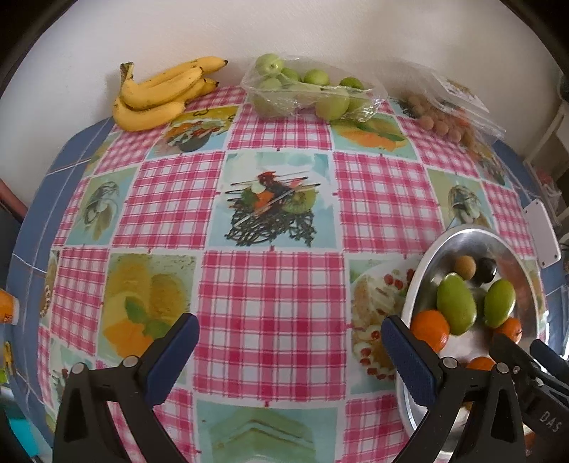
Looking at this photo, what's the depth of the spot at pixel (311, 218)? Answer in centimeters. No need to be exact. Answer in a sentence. The spot at pixel (311, 218) has a depth from the camera of 20 cm.
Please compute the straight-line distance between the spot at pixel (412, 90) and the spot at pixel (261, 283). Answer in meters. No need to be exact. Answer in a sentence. The spot at pixel (261, 283) lies at a distance from the spot at pixel (412, 90) of about 0.44 m.
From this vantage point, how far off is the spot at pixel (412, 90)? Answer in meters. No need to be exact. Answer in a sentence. The camera sees the spot at pixel (412, 90) at a depth of 0.28 m.
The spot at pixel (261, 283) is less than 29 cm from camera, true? Yes.
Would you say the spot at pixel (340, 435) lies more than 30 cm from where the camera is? No.
